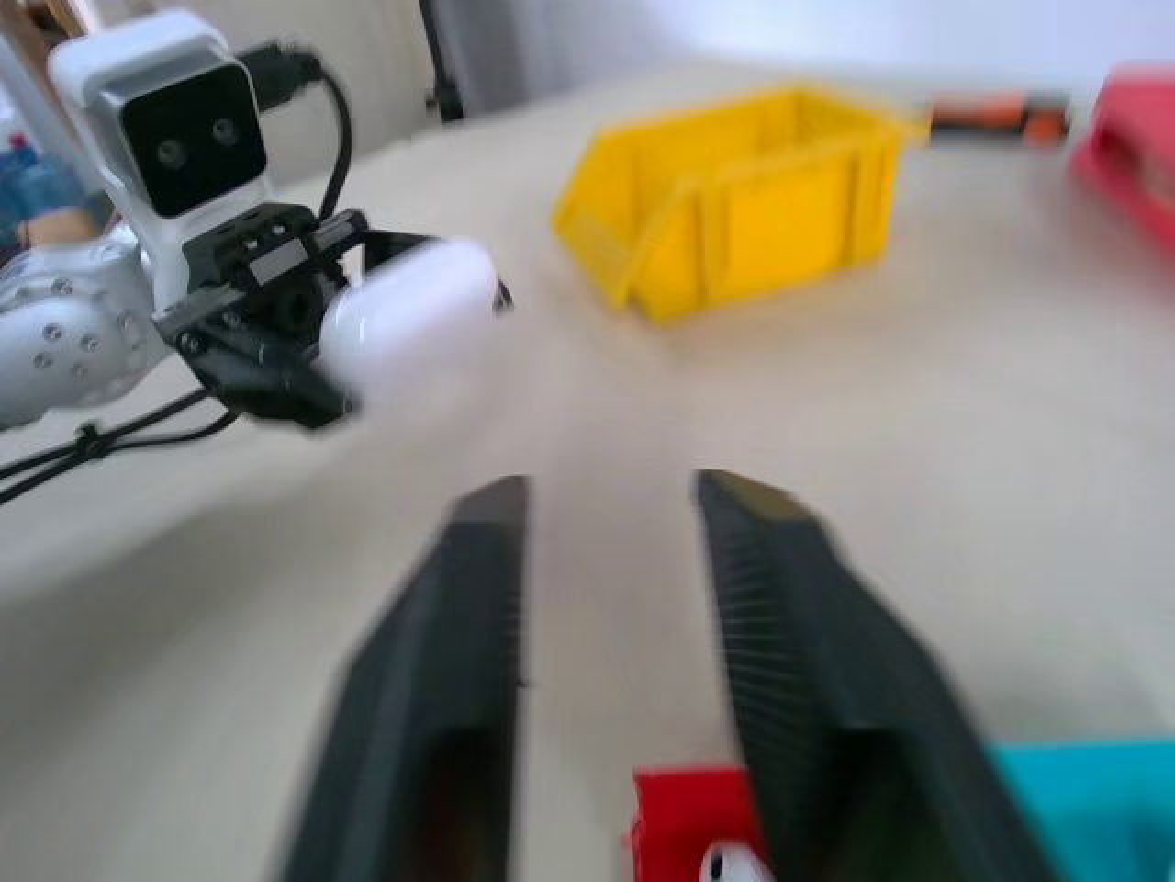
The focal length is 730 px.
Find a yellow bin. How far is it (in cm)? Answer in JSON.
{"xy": [748, 197], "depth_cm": 38.7}
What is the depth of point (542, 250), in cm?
52.4
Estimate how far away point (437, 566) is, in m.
0.074
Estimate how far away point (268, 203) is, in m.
0.265
